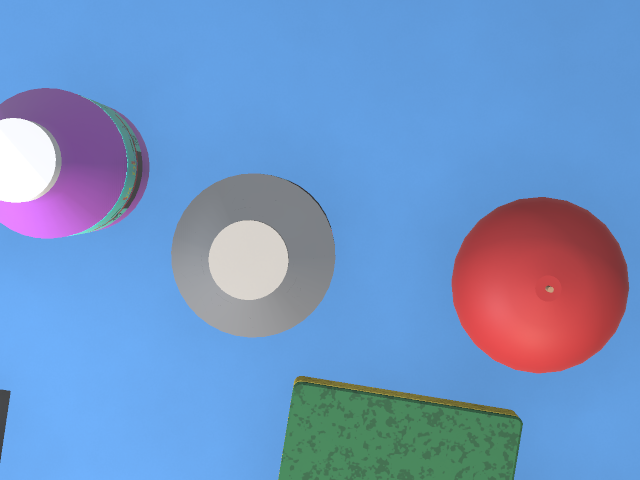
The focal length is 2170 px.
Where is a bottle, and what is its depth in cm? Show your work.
Pixel: (67, 164)
Endpoints: (75, 93), (75, 234)
Size in the image = 234 - 93 = 141 px
Real size ~ 5.6 cm
Depth = focal length * real size / size in the image = 2170 * 5.6 / 141 = 86.2 cm
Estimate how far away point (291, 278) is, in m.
0.843
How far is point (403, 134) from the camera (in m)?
1.001
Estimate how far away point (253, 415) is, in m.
1.004
